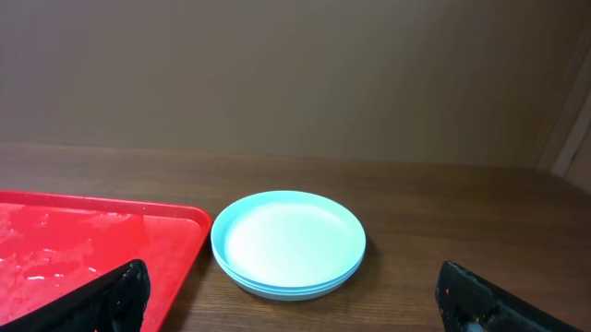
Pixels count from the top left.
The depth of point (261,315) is 289 mm.
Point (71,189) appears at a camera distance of 477 mm.
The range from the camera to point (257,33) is 539 mm.
